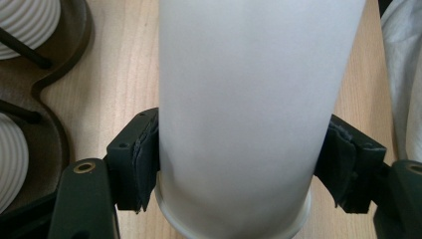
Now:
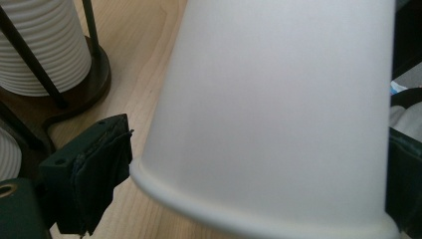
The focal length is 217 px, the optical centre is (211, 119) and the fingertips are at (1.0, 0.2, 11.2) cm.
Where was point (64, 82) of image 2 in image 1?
[33, 35]
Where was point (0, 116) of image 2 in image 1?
out of view
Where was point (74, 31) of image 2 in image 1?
out of view
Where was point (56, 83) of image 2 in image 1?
[22, 38]
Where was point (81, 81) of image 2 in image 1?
[54, 28]
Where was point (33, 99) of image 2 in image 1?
[7, 63]
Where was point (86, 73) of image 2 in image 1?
[57, 15]
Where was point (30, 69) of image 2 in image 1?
out of view
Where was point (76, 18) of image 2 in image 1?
out of view
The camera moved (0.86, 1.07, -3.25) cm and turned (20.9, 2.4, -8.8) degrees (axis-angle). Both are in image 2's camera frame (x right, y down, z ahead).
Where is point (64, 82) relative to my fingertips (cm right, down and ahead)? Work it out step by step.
In image 1: (33, 35)
Lens distortion: small
Without the rotation = (33, 35) rotated by (-20.9, -2.4, 8.8) degrees = (43, 92)
Parallax in x = 43 - 64 = -21 px
Pixels from centre = 43 - 211 = -168 px
Depth = (focal length * move right - pixels from centre * move ahead) / parallax = (217 * 0.86 - (-168) * (-3.25)) / (-21) = (186.62 - 546) / (-21) = -359.38 / (-21) = 17.1 cm
Right of the camera = (x - centre x) * depth / focal length = (64 - 211) * 17.1 / 217 = -11.6 cm
Down from the camera = (y - centre y) * depth / focal length = (82 - 119) * 17.1 / 217 = -2.9 cm
From the fingertips = (right, down, depth) - fingertips = (-11.6, -2.9, 17.1) - (1.0, 0.2, 11.2) = (-12.6, -3.1, 5.9) cm
If I closed now, would that point be between the fingertips? no
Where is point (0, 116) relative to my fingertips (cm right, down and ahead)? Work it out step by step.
In image 1: out of view, so can't triangulate
Estimated depth ~ 12.3 cm
Right of the camera = (x - centre x) * depth / focal length = (0 - 211) * 12.3 / 217 = -12.0 cm
Down from the camera = (y - centre y) * depth / focal length = (116 - 119) * 12.3 / 217 = -0.2 cm
From the fingertips = (right, down, depth) - fingertips = (-12.0, -0.2, 12.3) - (1.0, 0.2, 11.2) = (-13.0, -0.4, 1.1) cm
If I closed now, would that point be between the fingertips? no
